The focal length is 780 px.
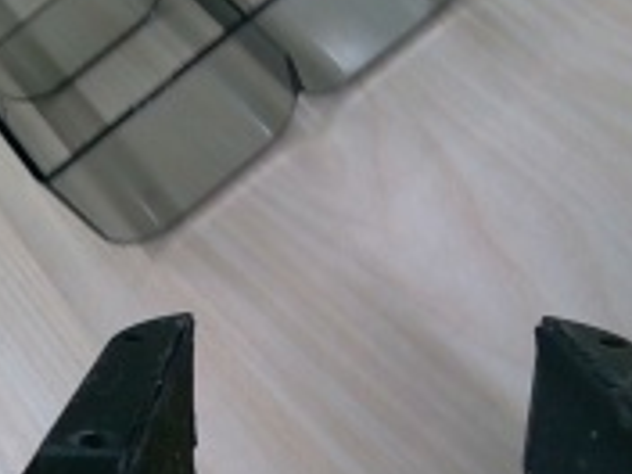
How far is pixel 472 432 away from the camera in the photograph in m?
0.170

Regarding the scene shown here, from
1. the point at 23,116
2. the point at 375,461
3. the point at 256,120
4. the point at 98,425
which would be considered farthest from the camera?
the point at 23,116

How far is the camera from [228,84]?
0.176 meters

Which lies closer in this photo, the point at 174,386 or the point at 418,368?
the point at 174,386

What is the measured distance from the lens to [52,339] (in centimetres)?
19.7

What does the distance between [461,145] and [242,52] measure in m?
0.061

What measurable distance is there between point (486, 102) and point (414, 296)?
0.055 meters

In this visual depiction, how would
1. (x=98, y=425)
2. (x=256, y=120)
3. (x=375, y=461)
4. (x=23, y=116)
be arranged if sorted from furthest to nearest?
(x=23, y=116) → (x=256, y=120) → (x=375, y=461) → (x=98, y=425)

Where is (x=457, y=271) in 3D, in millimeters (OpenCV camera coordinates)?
(33, 8, 186)

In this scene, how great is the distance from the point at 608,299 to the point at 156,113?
0.108 metres

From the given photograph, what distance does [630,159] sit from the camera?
0.190 meters

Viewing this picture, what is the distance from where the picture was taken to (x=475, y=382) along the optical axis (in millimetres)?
174

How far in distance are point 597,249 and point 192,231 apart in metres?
0.099

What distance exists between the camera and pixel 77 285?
202mm

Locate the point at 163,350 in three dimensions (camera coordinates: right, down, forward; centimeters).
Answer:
(-1.8, 1.4, 9.2)

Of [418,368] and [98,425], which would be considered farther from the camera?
[418,368]

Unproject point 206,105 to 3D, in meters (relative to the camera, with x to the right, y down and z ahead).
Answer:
(-0.024, -0.029, 0.177)

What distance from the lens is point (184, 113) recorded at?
0.571ft

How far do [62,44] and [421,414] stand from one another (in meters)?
0.151

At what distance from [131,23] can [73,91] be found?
26 millimetres

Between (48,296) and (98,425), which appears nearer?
(98,425)

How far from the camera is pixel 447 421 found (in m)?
0.171

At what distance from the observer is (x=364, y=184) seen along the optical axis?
0.653 feet
